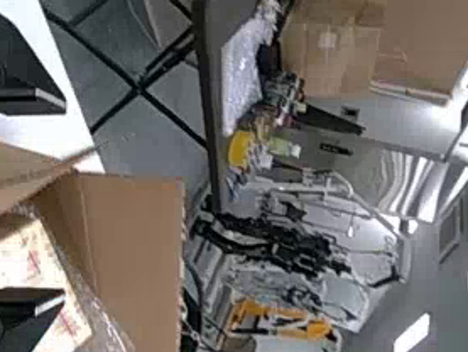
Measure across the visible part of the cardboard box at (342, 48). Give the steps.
Actual size ≈ 31.4 cm
Endpoints: (282, 48), (377, 48)
Apparent size = 377 − 282 = 95 px
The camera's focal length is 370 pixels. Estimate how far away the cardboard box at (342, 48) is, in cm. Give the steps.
Distance = focal length × actual size / apparent size = 370 × 31.4 / 95 = 122.3 cm
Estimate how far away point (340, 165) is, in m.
4.429
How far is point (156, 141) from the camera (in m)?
2.280
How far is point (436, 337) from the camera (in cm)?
428.2
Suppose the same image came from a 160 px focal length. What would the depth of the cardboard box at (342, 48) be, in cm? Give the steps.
Distance = focal length × actual size / apparent size = 160 × 31.4 / 95 = 52.9 cm
